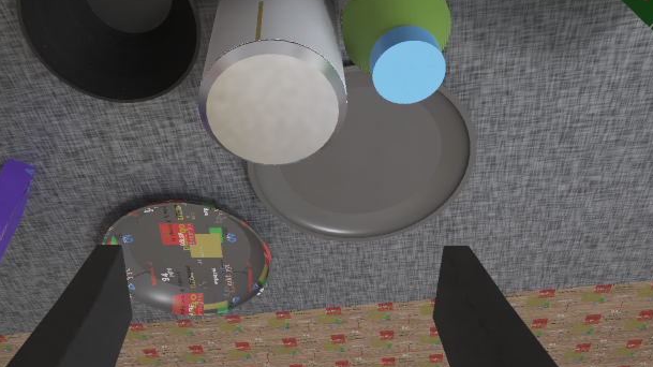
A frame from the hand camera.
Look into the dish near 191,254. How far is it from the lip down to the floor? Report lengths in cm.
1.7
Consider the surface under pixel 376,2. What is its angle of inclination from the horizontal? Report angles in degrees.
64
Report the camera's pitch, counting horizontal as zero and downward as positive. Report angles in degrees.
48
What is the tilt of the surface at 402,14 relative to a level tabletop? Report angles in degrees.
64
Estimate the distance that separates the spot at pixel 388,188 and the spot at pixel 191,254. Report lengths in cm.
17.6
